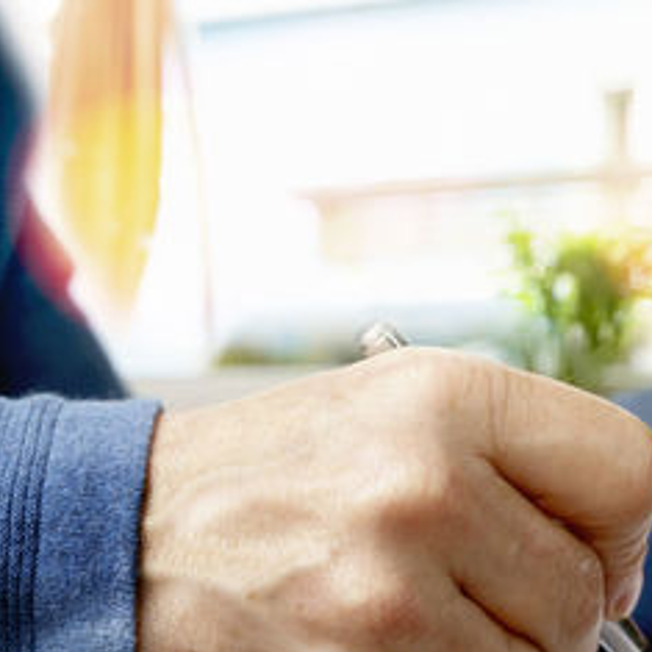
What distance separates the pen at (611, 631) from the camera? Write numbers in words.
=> forty-seven centimetres
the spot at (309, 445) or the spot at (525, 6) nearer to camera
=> the spot at (309, 445)
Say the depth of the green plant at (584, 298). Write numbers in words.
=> one hundred forty-nine centimetres
